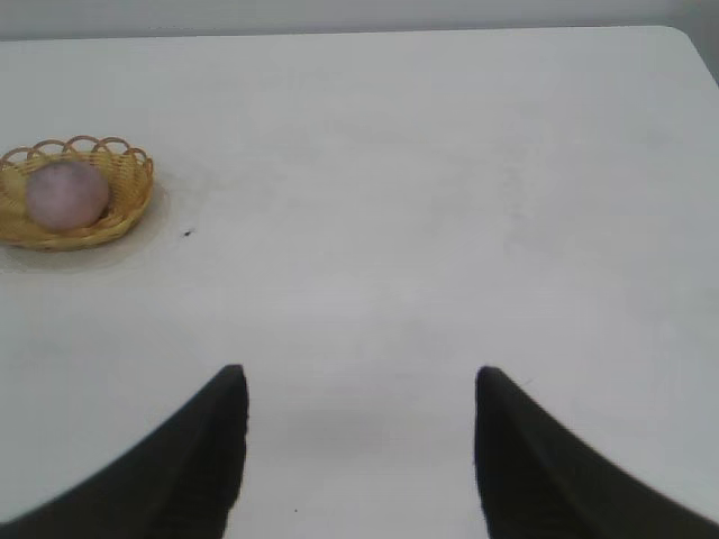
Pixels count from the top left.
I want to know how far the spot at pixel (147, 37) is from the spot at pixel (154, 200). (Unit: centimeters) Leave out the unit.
27.9
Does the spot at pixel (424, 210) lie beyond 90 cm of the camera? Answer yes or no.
No
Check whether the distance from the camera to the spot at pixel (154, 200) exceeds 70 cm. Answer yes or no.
No
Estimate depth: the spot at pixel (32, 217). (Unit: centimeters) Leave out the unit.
43.8
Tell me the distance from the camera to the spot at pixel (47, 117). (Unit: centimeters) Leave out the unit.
57.3
